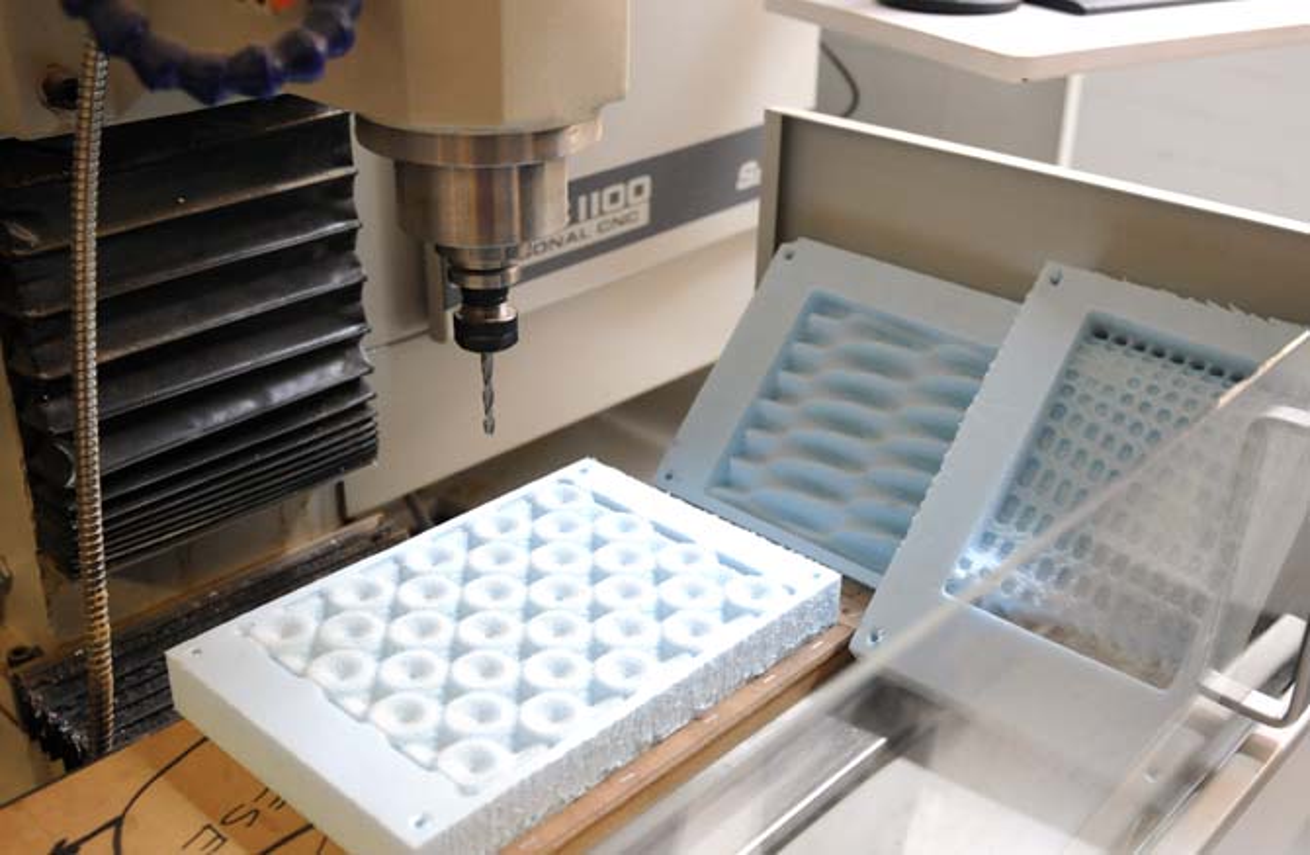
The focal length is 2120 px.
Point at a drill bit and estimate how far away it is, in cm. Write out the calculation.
Pixel: (489, 398)
Edges: (487, 355), (489, 435)
Size in pixels = sqrt((489 - 487)^2 + (435 - 355)^2) = 80 px
Physical size: about 4.6 cm
Distance from the camera = focal length * physical size / size in pixels = 2120 * 4.6 / 80 = 121.9 cm
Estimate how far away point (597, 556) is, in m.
1.213
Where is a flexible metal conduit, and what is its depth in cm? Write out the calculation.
Pixel: (90, 392)
Edges: (90, 40), (96, 756)
Size in pixels = sqrt((96 - 90)^2 + (756 - 40)^2) = 716 px
Physical size: about 36.8 cm
Distance from the camera = focal length * physical size / size in pixels = 2120 * 36.8 / 716 = 109.0 cm
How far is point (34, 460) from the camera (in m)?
1.176
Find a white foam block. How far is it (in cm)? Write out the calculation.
Pixel: (837, 405)
Edges: (740, 523), (939, 280)
Size in pixels = sqrt((939 - 740)^2 + (523 - 280)^2) = 314 px
Physical size: about 19.8 cm
Distance from the camera = focal length * physical size / size in pixels = 2120 * 19.8 / 314 = 133.7 cm
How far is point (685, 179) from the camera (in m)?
1.512
